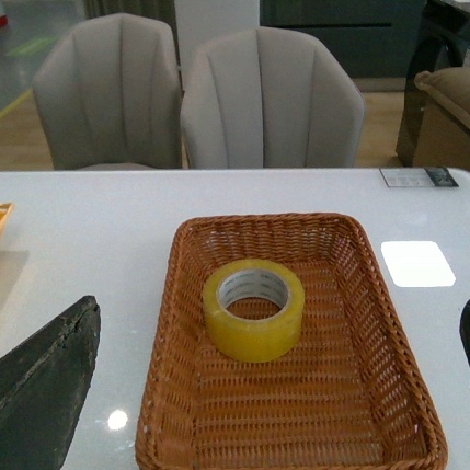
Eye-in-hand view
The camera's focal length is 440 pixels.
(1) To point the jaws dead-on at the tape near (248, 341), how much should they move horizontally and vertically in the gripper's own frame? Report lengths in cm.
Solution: To line the gripper up with the tape near (248, 341) in its own frame, it should move 0.5 centimetres to the left and 26.6 centimetres down.
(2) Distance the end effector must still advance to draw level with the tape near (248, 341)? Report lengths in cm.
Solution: In the gripper's forward direction, the gap from the tips to the tape near (248, 341) measures 24.2 centimetres.
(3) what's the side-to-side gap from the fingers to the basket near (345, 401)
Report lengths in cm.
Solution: The horizontal offset in the image from the tool tip to the basket near (345, 401) is 9.2 centimetres to the right.
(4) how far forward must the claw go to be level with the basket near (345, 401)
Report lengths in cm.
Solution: The forward offset of the basket near (345, 401) from the gripper's fingertips along the approach axis is 20.3 centimetres.
